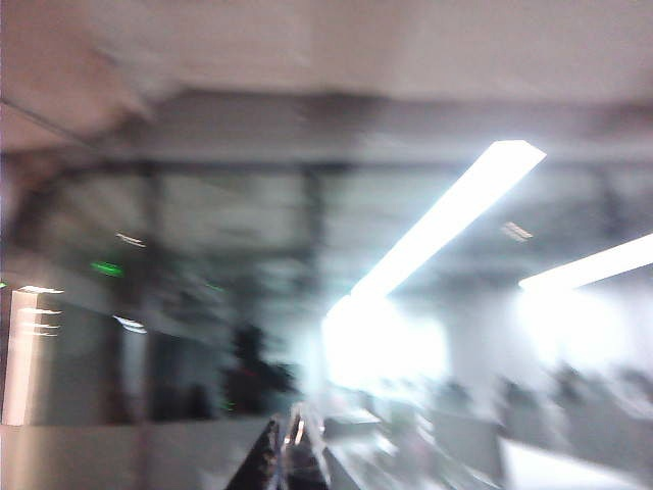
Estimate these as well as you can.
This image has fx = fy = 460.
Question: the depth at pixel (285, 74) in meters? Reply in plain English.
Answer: Roughly 1.87 m from the viewpoint.

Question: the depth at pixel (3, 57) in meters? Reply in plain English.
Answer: Roughly 1.72 m from the viewpoint.

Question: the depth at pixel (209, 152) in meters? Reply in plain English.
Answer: Roughly 2.47 m from the viewpoint.

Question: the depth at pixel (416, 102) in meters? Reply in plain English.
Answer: Roughly 2.06 m from the viewpoint.

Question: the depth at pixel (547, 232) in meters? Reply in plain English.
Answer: Roughly 3.36 m from the viewpoint.

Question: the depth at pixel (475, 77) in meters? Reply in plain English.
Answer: Roughly 1.88 m from the viewpoint.

